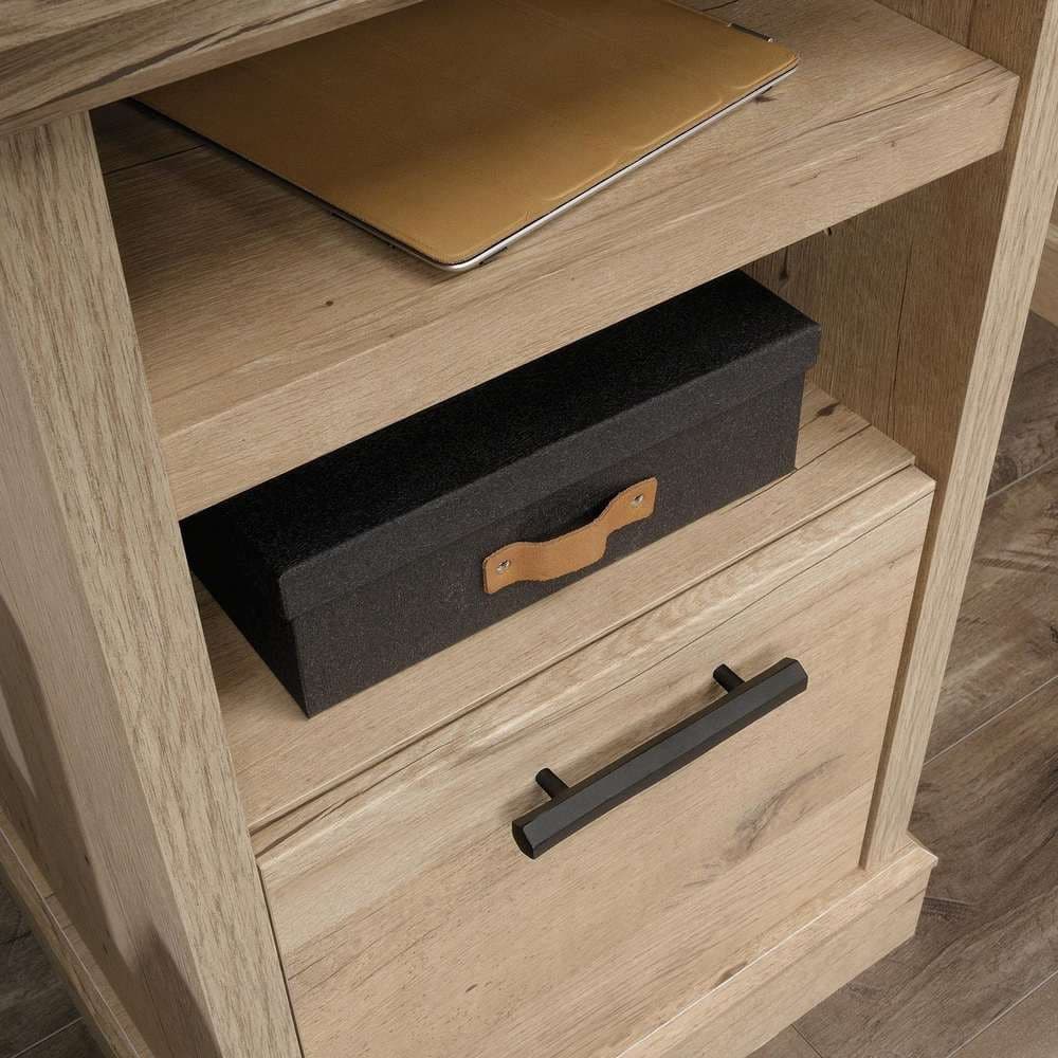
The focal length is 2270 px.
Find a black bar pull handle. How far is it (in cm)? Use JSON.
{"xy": [655, 755], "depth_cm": 121.4}
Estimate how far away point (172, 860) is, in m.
1.075
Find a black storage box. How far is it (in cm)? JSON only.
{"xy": [506, 485], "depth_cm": 112.6}
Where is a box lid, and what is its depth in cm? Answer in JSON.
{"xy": [507, 442], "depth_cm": 113.6}
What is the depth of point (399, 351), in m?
0.989
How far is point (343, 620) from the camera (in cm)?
112.2
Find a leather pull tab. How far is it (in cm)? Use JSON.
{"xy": [569, 543], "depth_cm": 118.0}
